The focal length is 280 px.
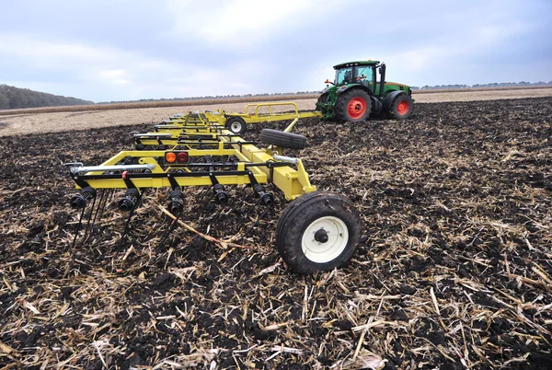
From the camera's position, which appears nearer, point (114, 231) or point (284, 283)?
point (284, 283)

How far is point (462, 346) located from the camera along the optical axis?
191 cm

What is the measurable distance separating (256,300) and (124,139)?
31.1ft

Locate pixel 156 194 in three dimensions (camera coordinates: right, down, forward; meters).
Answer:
(-1.82, 0.15, 4.32)

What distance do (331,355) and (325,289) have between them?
2.04 ft

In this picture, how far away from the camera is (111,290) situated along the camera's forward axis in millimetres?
2455

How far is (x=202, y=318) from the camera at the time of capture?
84.6 inches

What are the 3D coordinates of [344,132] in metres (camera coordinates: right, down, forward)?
(2.35, -1.81, 9.70)

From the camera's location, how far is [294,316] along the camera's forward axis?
7.19ft

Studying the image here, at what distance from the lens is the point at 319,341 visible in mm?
1979

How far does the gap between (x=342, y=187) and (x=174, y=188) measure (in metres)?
2.85

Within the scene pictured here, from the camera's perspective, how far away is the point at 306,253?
2598 millimetres

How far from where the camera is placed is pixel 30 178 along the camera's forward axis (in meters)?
5.40

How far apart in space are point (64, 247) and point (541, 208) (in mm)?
5661

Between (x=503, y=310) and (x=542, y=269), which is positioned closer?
(x=503, y=310)

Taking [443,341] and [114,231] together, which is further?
[114,231]

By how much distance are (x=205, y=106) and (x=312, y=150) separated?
4048cm

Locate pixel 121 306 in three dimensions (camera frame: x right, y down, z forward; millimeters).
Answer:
(-1242, 975, 2281)

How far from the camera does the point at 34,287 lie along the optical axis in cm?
248

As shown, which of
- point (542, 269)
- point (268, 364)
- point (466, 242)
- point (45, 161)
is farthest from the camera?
point (45, 161)

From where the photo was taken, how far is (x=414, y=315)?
7.09 ft

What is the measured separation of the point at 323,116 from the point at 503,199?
895 centimetres

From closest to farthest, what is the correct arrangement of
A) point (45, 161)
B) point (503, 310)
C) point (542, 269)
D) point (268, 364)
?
point (268, 364), point (503, 310), point (542, 269), point (45, 161)
